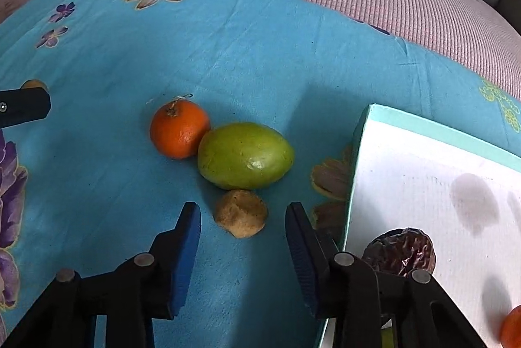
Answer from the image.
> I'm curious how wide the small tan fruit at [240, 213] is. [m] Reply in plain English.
From the image, the width of the small tan fruit at [240, 213] is estimated at 0.025 meters.
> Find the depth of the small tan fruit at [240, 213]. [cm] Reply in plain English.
The distance between the lens and the small tan fruit at [240, 213] is 12.1 centimeters.
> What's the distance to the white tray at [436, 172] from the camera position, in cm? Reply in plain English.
The white tray at [436, 172] has a depth from the camera of 14.9 centimeters.
